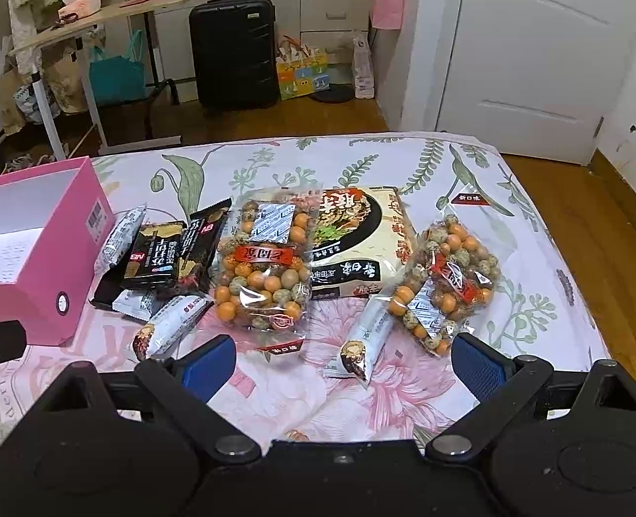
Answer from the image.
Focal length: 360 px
### Using depth, how far is the white bar at pixel (362,345) from the floral bedsheet at pixel (397,159)? No need to be exact. Spell it out.
Thirty-three centimetres.

### The white door at pixel (545,36) is how far from the noodle pack at pixel (365,238)? No need to be exact. Spell it out.
One hundred twenty-seven centimetres.

### The noodle pack at pixel (365,238) is how far from the camera? No need to be exact. Spell it out.
Thirty-seven centimetres.

### Work out how far the black suitcase at pixel (233,51) is from point (144,146). No need to be exact. Spell it out.
Fifty-five centimetres.

